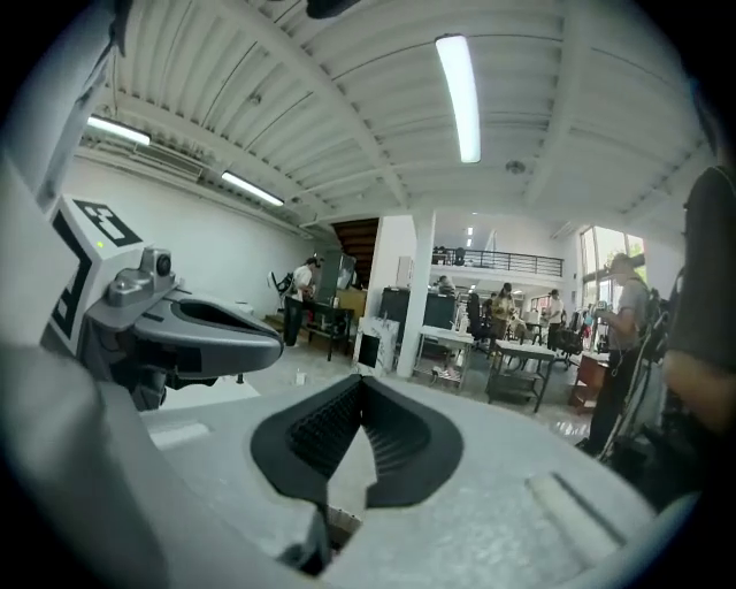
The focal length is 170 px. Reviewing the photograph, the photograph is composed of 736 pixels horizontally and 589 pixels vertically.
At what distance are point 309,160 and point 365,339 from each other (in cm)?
266.5

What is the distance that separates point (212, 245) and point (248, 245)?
84.7cm

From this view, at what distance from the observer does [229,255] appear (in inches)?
127.99

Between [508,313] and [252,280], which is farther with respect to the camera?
[252,280]

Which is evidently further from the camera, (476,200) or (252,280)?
(252,280)

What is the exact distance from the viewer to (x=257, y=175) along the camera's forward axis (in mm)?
2421

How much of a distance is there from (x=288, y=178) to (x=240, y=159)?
0.836 metres

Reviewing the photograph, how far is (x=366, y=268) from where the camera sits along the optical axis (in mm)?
4486

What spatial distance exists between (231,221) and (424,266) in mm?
4026

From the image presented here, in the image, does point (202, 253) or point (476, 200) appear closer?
point (476, 200)

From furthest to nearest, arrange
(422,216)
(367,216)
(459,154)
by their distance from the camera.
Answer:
(367,216)
(422,216)
(459,154)

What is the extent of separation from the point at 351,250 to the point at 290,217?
5.857ft

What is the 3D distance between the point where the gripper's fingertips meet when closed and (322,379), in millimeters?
2265

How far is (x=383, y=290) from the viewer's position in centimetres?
311.9

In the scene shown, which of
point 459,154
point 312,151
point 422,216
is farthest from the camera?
point 422,216

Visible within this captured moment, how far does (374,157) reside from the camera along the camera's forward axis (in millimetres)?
1729

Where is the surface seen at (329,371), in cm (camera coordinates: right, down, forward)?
(-47.9, 112.4, 227.2)

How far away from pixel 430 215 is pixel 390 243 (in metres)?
1.115

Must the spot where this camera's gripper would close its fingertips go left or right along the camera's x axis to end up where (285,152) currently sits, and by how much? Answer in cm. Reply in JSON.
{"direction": "left", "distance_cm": 107.4}

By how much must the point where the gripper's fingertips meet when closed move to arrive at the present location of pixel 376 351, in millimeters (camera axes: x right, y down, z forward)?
(176, 756, 2119)

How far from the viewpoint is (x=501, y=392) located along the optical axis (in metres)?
1.743

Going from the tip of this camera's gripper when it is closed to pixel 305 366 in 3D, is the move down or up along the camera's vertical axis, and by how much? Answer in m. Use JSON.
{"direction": "down", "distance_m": 1.030}

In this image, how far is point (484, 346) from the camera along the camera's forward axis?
117.86 inches

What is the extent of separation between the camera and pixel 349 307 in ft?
10.292

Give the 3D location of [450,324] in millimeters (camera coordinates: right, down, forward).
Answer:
(1322, 529, 2473)

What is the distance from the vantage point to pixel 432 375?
2049 millimetres

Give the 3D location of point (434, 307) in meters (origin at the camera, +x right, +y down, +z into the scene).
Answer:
(1.104, 0.271, 2.610)
